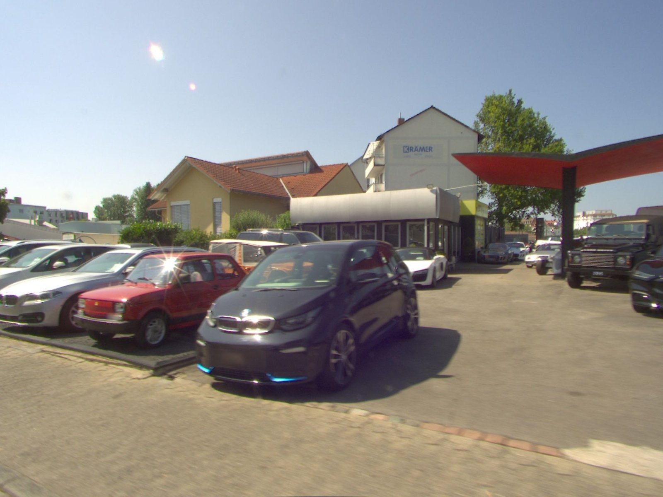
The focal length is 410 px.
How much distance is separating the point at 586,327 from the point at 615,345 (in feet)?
4.88

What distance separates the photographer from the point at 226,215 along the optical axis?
25301 mm

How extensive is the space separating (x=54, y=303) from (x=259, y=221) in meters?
13.7

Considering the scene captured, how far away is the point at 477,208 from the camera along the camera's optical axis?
28535 millimetres

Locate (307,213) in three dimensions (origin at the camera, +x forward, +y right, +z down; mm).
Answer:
(20687, -1257, -1689)

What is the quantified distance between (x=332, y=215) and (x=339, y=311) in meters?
15.7

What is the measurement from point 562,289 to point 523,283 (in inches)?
62.2

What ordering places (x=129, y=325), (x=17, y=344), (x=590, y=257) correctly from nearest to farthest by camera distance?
1. (x=129, y=325)
2. (x=17, y=344)
3. (x=590, y=257)

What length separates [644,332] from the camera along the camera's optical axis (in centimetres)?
675

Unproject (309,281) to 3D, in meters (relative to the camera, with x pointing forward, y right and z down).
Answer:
(6.39, -0.35, 0.50)

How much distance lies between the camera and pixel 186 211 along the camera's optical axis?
27200 millimetres

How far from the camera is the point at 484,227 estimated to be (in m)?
31.8

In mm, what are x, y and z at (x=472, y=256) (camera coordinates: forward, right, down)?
(28010, 9553, 568)

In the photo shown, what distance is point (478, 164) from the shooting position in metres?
15.6

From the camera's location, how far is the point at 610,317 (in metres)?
8.41

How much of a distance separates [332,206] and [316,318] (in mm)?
15943

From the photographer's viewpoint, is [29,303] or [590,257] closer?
[29,303]

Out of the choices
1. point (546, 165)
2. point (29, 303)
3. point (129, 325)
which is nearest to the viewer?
point (129, 325)

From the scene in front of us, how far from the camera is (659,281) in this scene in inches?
311

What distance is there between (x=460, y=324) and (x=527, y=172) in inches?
423

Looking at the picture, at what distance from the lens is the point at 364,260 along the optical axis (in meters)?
6.05

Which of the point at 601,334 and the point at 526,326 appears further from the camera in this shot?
the point at 526,326

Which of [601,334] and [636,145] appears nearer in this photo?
[601,334]
